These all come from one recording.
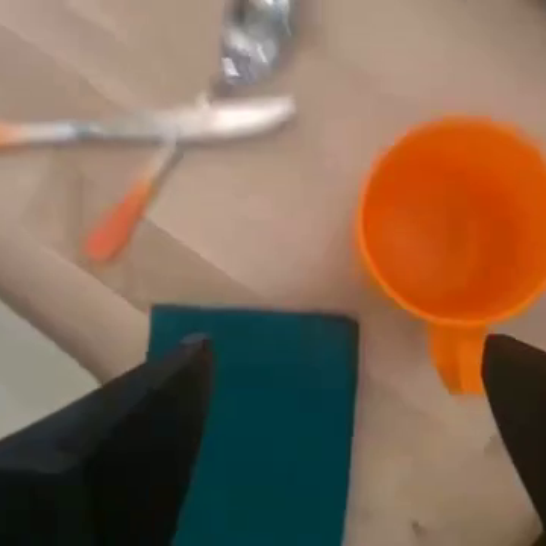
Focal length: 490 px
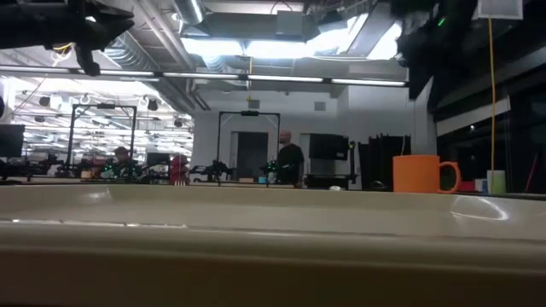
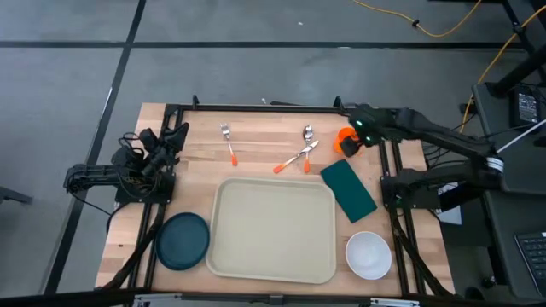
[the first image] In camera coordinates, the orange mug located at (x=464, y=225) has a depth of 28.5 cm.
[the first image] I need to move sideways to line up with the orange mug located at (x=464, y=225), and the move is 8.6 cm right.
